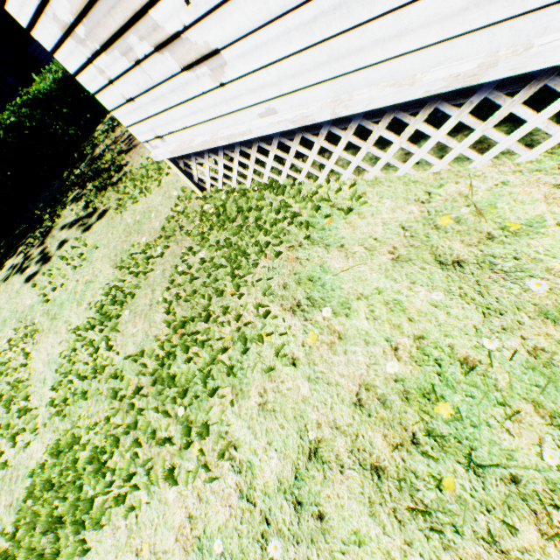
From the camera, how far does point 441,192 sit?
246 cm

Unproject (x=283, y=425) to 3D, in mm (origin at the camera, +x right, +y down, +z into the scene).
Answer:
(23, 1073, 2062)

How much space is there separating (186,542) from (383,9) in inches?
144

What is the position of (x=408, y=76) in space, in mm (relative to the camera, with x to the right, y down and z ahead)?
(878, -1393, 1917)

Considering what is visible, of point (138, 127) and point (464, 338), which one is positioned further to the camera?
point (138, 127)

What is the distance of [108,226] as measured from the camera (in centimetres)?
617

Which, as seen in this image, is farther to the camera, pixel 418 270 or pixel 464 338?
pixel 418 270

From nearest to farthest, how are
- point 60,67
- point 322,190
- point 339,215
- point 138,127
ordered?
point 339,215 → point 322,190 → point 138,127 → point 60,67

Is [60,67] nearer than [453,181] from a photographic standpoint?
No

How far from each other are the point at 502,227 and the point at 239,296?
2297mm

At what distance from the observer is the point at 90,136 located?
40.6 feet

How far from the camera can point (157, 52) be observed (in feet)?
8.32

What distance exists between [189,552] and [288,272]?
2.24m

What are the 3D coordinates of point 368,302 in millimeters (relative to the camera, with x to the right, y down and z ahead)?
(717, 180, 2260)

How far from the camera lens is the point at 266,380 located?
2.31m

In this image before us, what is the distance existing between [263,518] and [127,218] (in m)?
5.85

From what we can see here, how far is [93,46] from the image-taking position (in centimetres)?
278

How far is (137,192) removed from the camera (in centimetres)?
629

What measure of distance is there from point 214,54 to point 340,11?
3.66ft

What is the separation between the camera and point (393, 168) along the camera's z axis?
113 inches

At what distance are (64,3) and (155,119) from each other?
112cm

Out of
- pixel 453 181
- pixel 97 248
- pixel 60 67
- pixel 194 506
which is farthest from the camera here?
pixel 60 67

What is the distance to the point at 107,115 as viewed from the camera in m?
12.8
